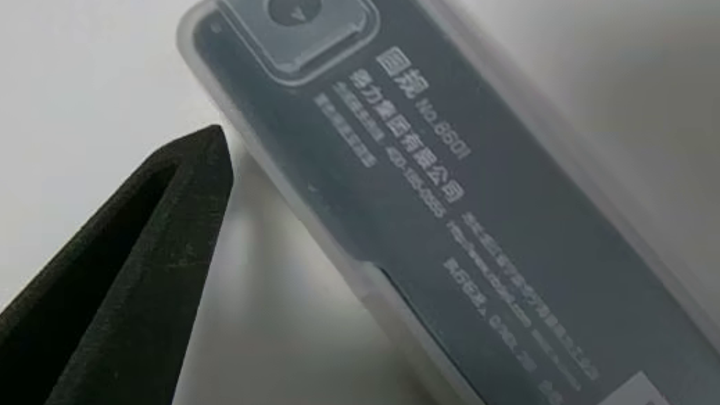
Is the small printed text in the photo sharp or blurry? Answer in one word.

Blurry

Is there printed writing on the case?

Yes, there is.

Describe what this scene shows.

A dark grey-blue case with a translucent edge and pale printed text, including Chinese characters, lies at an angle on a pale surface. A black, pointed gripper finger reaches in from the lower left, close to the case.

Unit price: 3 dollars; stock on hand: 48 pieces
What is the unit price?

The unit price is 3 dollars.

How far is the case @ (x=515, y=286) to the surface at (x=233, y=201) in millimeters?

54 mm

